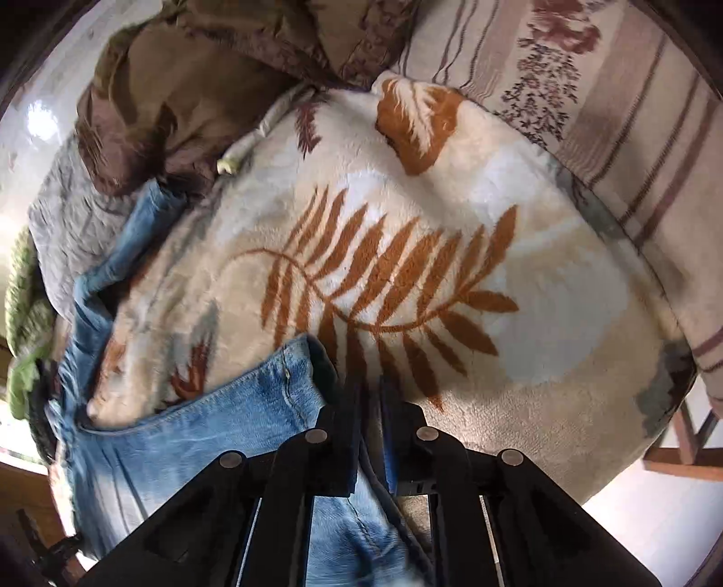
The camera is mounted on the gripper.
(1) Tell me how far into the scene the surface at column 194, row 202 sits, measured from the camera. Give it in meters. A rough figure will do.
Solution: 0.28
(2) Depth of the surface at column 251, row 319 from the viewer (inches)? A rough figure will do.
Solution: 7
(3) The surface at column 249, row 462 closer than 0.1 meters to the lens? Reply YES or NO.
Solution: YES
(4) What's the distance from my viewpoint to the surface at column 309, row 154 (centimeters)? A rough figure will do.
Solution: 21
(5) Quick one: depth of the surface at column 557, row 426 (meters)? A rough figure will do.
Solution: 0.09
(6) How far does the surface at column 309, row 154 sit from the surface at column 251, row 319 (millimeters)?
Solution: 145
